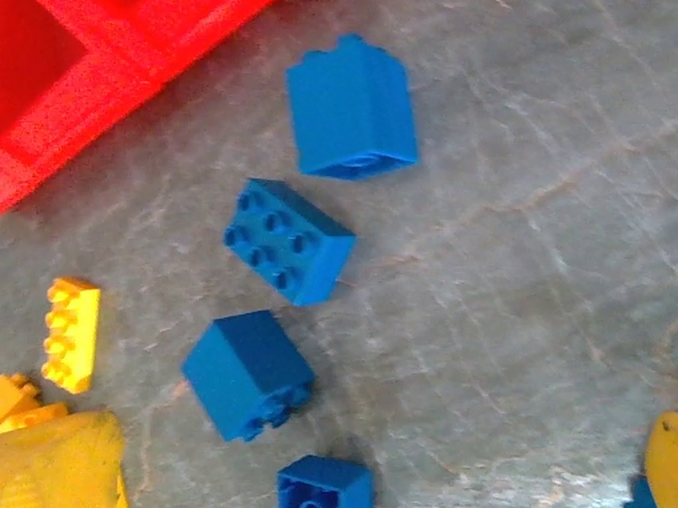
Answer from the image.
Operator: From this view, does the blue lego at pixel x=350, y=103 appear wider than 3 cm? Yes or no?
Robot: Yes
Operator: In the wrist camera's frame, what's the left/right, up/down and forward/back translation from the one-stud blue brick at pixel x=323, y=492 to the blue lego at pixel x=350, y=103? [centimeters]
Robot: 1.2 cm to the right, 14.1 cm up and 2.9 cm back
